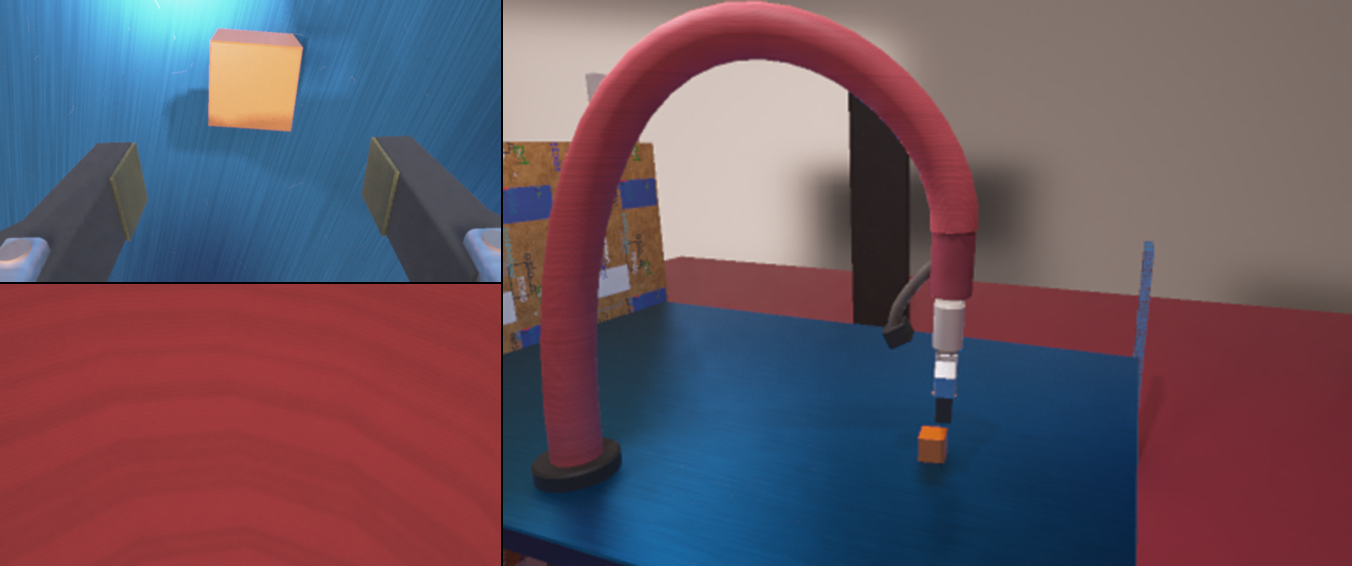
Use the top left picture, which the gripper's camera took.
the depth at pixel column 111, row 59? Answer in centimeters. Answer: Roughly 14.5 cm
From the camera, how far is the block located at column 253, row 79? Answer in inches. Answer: Roughly 4.6 in
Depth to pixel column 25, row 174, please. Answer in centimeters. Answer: Roughly 17.0 cm
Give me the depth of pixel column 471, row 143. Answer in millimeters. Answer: Roughly 162 mm
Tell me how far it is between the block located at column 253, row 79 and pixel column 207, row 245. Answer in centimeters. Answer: Roughly 11.4 cm
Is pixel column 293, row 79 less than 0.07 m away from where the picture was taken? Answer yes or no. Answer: No
